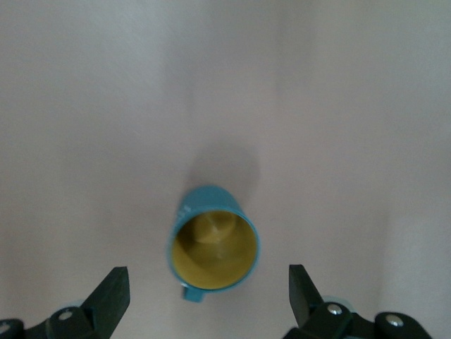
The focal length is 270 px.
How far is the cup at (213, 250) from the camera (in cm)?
28.0
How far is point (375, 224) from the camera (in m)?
0.351
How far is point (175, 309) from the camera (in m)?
0.333
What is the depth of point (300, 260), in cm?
34.5
